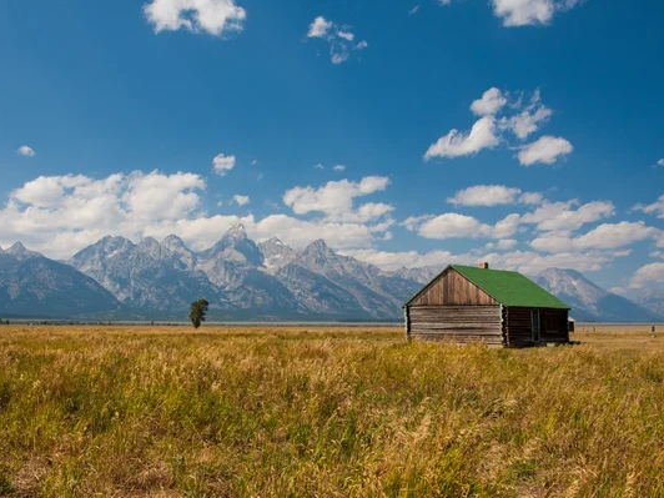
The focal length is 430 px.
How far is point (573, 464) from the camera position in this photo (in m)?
4.74

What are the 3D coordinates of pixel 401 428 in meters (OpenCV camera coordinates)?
(0.67, 1.75, 4.16)

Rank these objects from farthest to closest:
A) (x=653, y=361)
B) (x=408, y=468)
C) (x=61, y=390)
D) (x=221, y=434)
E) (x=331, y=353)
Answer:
1. (x=653, y=361)
2. (x=331, y=353)
3. (x=61, y=390)
4. (x=221, y=434)
5. (x=408, y=468)

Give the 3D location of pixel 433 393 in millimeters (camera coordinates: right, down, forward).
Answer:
(1819, 2602, 7688)

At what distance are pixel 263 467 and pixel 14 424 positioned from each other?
322 centimetres

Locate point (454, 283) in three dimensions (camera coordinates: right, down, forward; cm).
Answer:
(1081, 311, 3783)

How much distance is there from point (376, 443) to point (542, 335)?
129 ft

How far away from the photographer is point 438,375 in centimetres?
870

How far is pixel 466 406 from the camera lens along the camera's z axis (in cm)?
674

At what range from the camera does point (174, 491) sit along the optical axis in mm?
3874

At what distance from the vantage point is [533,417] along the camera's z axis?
6114 mm

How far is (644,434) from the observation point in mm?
5365

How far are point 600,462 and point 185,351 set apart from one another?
10.3 m

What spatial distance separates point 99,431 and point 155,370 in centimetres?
210

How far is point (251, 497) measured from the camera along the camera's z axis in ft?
11.0

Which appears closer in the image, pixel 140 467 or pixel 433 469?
pixel 433 469

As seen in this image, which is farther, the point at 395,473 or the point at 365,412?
the point at 365,412

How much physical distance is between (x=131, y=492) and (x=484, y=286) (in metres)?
35.7

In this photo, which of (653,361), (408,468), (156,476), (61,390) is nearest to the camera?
(408,468)

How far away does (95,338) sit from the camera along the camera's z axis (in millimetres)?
28457

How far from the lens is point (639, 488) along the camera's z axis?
400 centimetres

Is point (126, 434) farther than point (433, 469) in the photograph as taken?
Yes

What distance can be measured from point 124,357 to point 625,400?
34.6 feet
